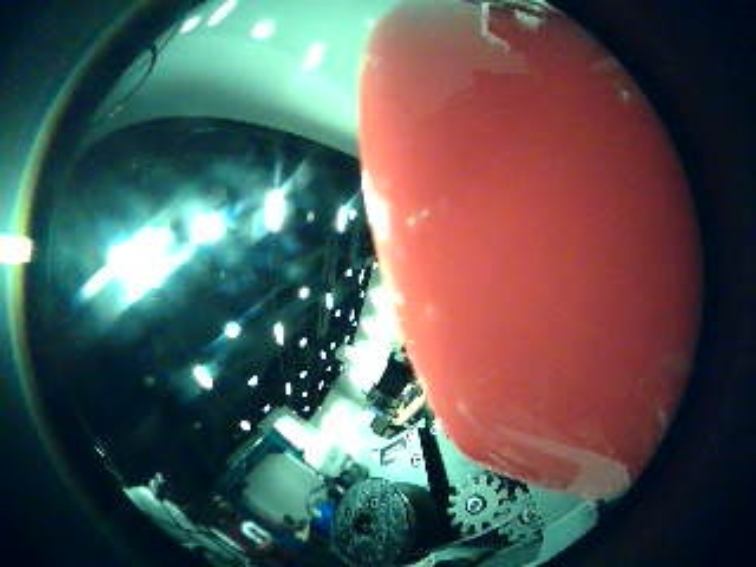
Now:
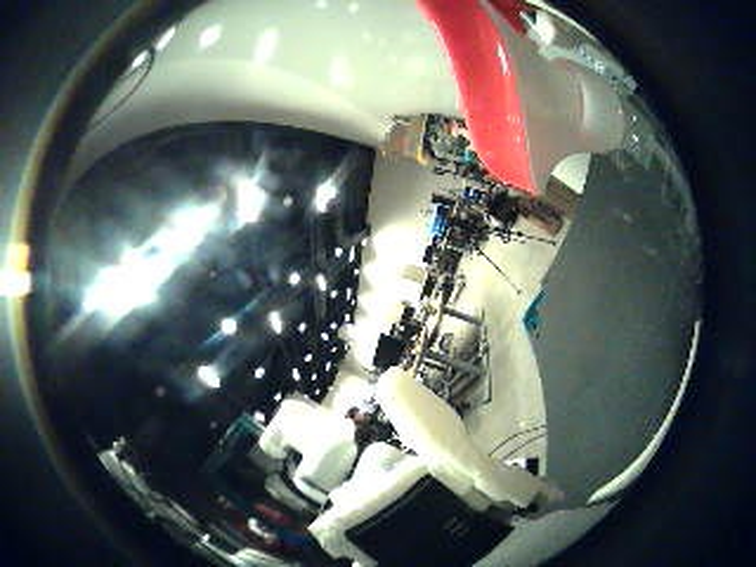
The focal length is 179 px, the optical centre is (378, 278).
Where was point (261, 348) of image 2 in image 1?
[261, 356]
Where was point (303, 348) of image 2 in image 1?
[299, 364]
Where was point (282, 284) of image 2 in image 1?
[292, 296]
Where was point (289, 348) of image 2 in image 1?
[286, 362]
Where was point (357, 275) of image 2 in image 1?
[363, 297]
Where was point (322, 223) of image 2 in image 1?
[338, 243]
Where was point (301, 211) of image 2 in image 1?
[320, 229]
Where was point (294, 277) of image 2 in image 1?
[303, 291]
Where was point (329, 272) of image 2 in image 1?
[337, 291]
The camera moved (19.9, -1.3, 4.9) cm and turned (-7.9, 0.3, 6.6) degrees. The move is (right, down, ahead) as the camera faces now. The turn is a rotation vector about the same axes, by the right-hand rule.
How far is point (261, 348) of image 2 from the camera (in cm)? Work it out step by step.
Match in image 1: (261, 356)
Lens distortion: too large to triangulate
Depth ≈ 334.5 cm
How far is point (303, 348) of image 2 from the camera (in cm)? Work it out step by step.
Match in image 1: (299, 364)
Lens distortion: too large to triangulate
Depth ≈ 474.5 cm
